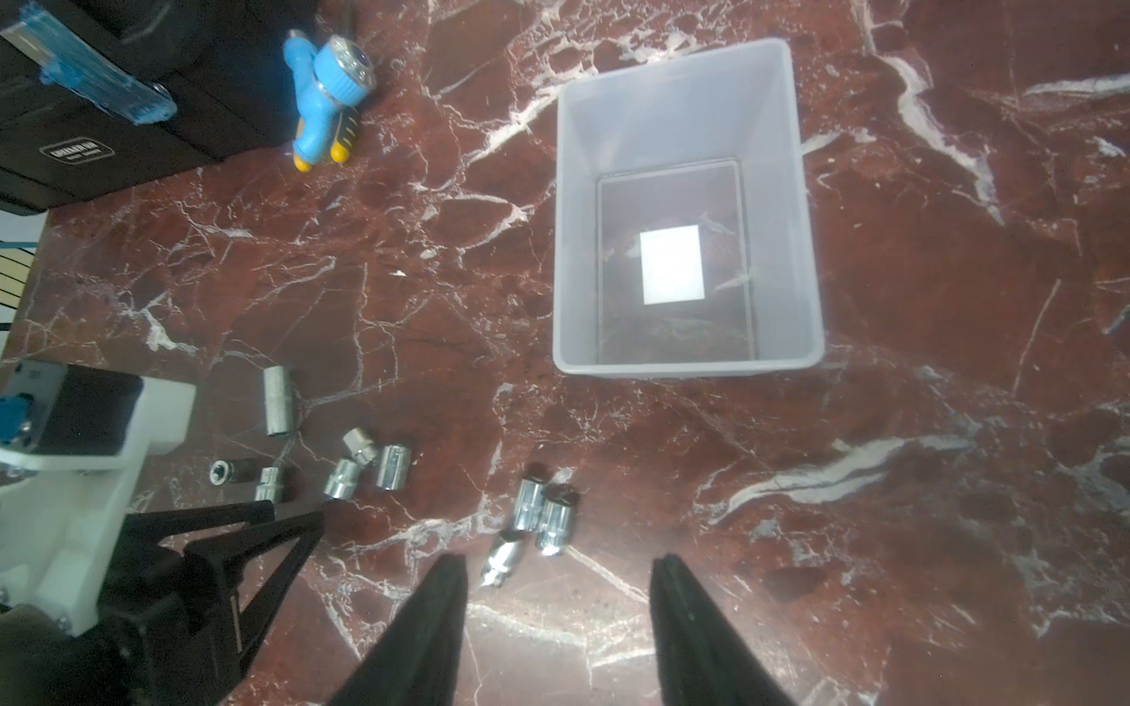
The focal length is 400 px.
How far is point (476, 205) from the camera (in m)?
0.297
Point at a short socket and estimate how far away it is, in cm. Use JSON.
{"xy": [347, 472], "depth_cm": 26.5}
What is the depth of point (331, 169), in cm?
34.2
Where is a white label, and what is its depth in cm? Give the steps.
Position in the image: (668, 248)
Edge pixels: (667, 228), (674, 301)
Size in pixels = √((674 − 667)² + (301 − 228)²) = 73 px
Actual size ≈ 4.5 cm
Distance from the camera = focal length × actual size / size in pixels = 400 × 4.5 / 73 = 24.7 cm
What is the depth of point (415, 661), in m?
0.064
